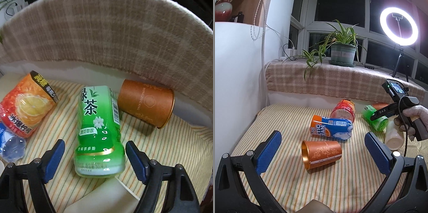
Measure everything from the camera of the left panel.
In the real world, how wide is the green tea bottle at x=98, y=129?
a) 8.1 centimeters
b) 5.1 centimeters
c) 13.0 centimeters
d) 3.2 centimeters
b) 5.1 centimeters
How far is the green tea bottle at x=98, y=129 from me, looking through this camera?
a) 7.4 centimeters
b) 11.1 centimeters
b) 11.1 centimeters
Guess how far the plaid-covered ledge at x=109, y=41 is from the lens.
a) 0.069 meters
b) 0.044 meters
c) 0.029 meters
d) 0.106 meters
d) 0.106 meters
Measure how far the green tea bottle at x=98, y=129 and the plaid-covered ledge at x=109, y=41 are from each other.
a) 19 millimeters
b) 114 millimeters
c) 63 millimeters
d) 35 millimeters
b) 114 millimeters
